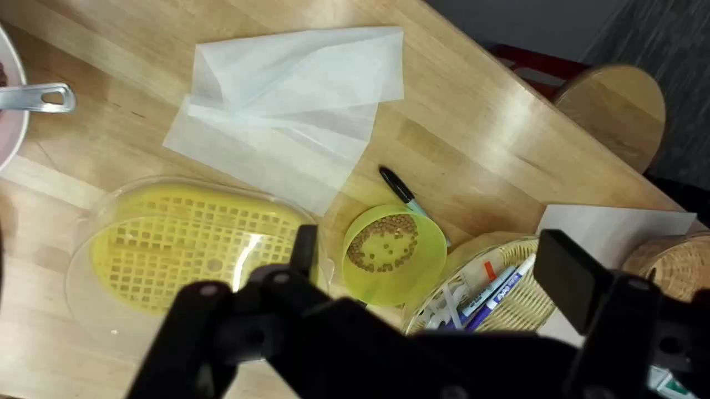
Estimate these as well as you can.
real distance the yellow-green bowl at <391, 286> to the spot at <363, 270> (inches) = 2
